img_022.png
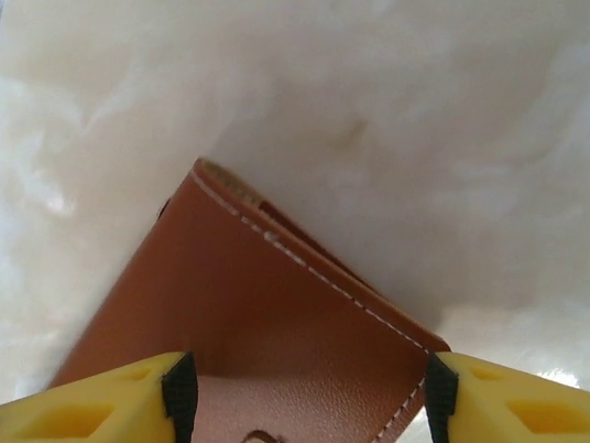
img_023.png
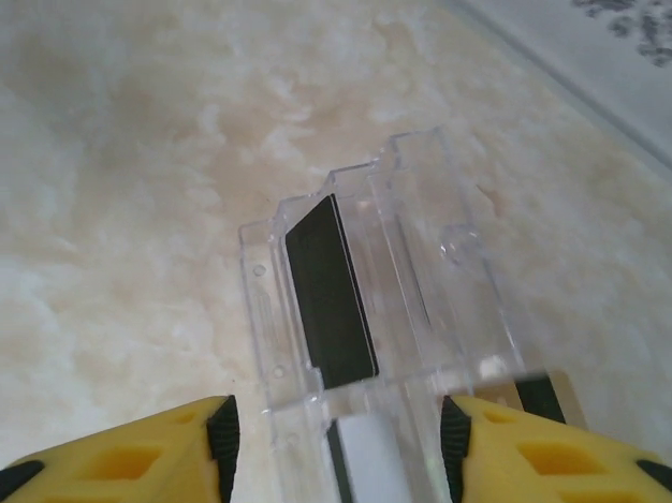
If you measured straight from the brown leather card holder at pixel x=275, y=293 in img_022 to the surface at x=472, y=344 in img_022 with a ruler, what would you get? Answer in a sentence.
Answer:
The distance of the brown leather card holder at pixel x=275, y=293 in img_022 from the surface at x=472, y=344 in img_022 is about 0.053 m.
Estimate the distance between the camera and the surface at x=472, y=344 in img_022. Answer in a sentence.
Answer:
The estimated depth of the surface at x=472, y=344 in img_022 from the camera is 0.110 m.
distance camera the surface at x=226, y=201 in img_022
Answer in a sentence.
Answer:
In camera coordinates, the surface at x=226, y=201 in img_022 has a depth of 0.100 m.
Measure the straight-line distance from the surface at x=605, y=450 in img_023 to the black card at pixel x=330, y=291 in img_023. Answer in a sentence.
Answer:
A straight line from the surface at x=605, y=450 in img_023 to the black card at pixel x=330, y=291 in img_023 would be 0.144 m long.
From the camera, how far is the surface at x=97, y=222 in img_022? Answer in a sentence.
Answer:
Looking through the camera, the surface at x=97, y=222 in img_022 is about 0.124 m away.
